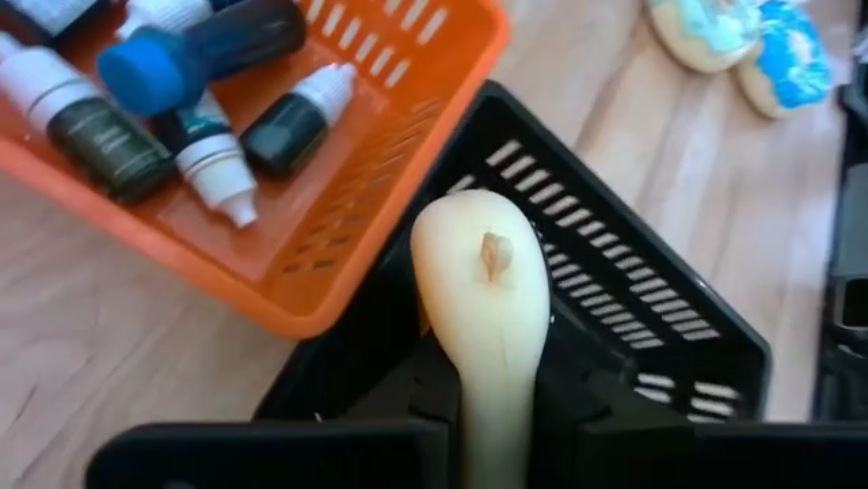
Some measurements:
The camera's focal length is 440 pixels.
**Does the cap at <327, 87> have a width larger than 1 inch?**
no

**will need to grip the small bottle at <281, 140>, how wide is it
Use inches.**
0.7 inches

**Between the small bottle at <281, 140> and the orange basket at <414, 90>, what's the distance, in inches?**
Straight line: 2.0 inches.

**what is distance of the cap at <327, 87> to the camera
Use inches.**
The cap at <327, 87> sits about 5.7 inches away.

